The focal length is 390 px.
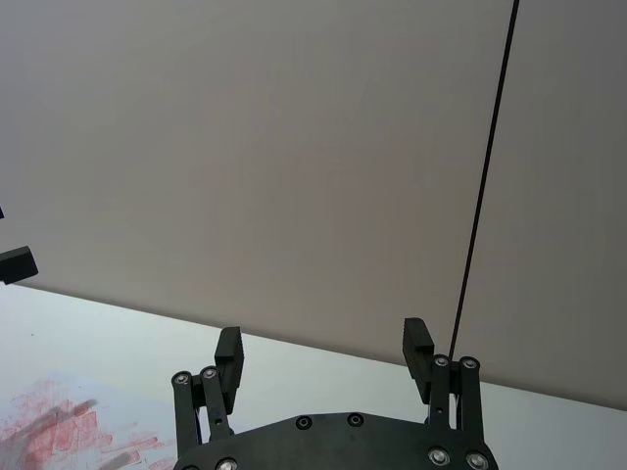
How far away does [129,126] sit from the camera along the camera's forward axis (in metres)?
0.444

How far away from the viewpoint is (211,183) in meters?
0.437

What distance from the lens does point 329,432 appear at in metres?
0.100

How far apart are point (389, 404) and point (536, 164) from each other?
26.7cm

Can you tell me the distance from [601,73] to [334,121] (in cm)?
21.8

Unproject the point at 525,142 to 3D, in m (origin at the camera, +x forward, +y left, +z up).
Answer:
(0.330, -0.183, 0.080)

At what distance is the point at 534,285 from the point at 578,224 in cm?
6.8

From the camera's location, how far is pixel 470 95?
1.087 feet

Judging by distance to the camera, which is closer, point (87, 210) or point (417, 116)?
point (417, 116)

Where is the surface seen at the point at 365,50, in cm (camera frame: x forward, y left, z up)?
(34.5, -4.8, 16.6)

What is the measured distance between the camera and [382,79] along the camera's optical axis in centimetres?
34.9

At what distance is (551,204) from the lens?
0.339 metres

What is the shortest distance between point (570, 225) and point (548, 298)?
7.4cm

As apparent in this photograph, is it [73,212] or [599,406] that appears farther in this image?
[73,212]

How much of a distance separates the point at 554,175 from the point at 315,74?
232 millimetres

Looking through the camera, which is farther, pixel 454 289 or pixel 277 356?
pixel 277 356

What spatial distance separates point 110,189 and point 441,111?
399 millimetres

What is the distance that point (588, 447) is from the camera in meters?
0.348

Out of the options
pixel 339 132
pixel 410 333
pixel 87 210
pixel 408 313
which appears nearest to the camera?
pixel 410 333

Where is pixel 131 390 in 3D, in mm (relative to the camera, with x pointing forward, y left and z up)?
(401, 190, -163)

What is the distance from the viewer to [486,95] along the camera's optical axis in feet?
1.075

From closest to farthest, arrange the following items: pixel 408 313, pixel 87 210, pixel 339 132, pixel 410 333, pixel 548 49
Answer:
pixel 410 333
pixel 548 49
pixel 339 132
pixel 408 313
pixel 87 210

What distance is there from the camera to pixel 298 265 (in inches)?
17.28
